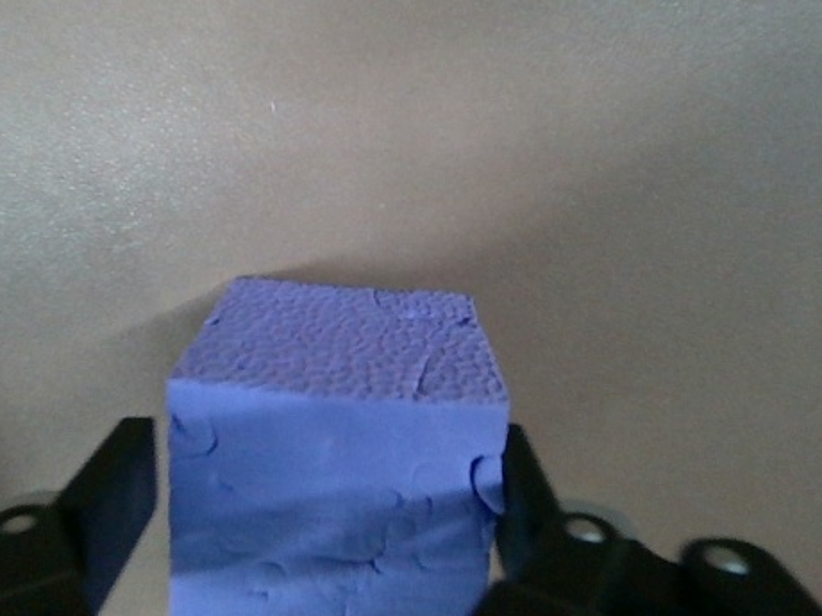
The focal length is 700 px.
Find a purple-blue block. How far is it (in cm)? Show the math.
Location: (342, 413)
Edge pixels: (170, 452), (501, 452)
Apparent size = 501 - 170 = 331 px
True size ≈ 5.9 cm
Depth = focal length × true size / apparent size = 700 × 5.9 / 331 = 12.5 cm
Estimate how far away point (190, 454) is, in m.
0.124
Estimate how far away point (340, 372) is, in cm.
13.0
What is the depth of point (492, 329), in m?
0.180
